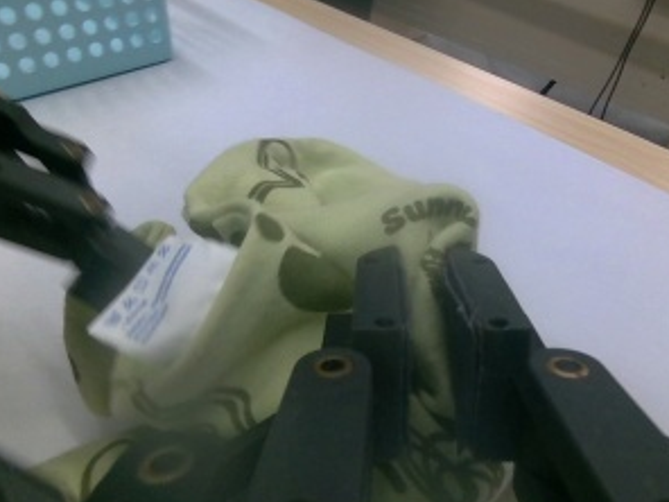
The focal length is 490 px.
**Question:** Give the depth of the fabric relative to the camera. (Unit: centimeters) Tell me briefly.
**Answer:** Looks like 12.5 centimeters.

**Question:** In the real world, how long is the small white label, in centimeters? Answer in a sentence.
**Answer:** That's around 3.0 centimeters.

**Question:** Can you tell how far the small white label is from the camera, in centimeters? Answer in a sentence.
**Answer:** It's about 10.1 centimeters away.

